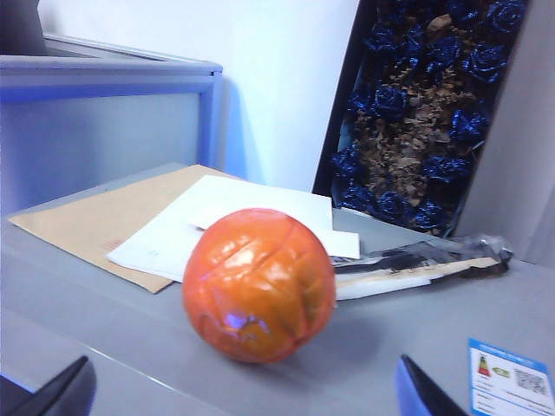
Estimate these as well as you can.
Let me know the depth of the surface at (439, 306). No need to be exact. 0.28 meters, roughly.
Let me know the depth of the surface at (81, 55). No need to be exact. 0.91 meters, roughly.
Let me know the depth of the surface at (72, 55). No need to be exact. 0.92 meters, roughly.
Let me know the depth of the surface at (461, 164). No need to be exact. 0.53 meters, roughly.
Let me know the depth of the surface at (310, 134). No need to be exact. 0.76 meters, roughly.
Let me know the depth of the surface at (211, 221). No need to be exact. 0.34 meters, roughly.
